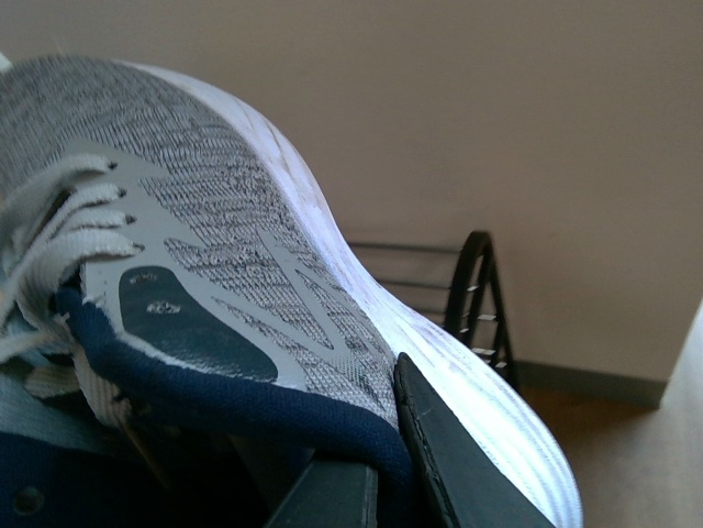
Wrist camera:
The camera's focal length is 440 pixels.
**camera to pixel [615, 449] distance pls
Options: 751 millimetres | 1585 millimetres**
751 millimetres

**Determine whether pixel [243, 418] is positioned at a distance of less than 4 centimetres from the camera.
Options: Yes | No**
No

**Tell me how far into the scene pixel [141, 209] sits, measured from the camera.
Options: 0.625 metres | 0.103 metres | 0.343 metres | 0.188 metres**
0.103 metres

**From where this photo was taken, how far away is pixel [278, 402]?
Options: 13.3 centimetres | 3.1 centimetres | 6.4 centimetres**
6.4 centimetres

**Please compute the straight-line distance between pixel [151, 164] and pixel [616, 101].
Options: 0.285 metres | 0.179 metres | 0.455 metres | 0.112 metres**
0.455 metres

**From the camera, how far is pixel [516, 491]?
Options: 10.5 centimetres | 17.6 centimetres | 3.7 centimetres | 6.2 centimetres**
6.2 centimetres

